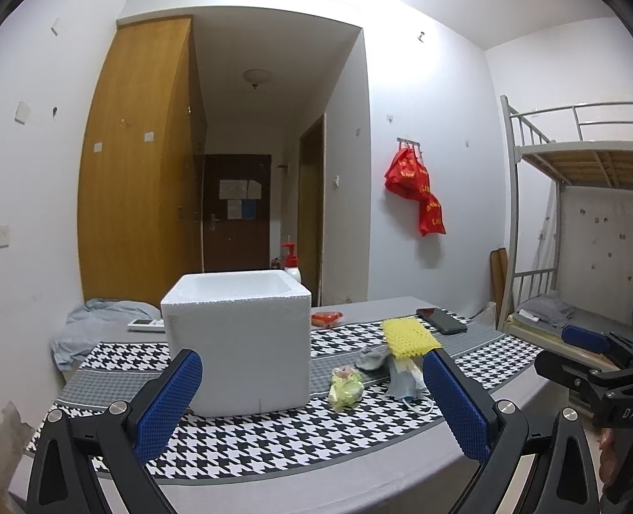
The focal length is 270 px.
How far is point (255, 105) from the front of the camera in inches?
121.89

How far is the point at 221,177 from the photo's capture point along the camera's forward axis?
3746mm

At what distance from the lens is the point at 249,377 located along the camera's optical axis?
29.0 centimetres

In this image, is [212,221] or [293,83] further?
[212,221]

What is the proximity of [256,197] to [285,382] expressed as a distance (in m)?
3.908

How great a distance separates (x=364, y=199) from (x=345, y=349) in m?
1.342

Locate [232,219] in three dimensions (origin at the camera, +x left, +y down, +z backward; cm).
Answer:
(127.3, -58.3, -387.6)

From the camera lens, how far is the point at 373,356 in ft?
1.440

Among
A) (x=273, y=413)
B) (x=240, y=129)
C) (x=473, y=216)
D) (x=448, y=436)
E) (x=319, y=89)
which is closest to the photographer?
(x=448, y=436)

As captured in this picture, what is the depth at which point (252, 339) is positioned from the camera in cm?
28.6

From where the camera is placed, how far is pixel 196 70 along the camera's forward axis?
6.250 ft

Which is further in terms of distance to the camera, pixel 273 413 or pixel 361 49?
pixel 361 49

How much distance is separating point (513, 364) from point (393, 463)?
345 mm

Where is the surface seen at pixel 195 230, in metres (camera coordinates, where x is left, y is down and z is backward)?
(1.491, -0.339, -3.057)

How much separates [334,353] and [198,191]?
11.442ft

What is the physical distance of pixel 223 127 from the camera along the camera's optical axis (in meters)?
3.627

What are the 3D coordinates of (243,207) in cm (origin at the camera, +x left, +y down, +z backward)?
(111.4, -75.6, -391.0)

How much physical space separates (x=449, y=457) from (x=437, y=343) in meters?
0.167

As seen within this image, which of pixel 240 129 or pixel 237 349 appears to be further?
pixel 240 129

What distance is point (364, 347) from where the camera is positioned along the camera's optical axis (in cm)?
51.2

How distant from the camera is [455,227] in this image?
188.6 centimetres

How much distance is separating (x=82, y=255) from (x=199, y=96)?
2174 mm

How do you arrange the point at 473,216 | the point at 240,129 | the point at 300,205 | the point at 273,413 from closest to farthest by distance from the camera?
1. the point at 273,413
2. the point at 473,216
3. the point at 300,205
4. the point at 240,129
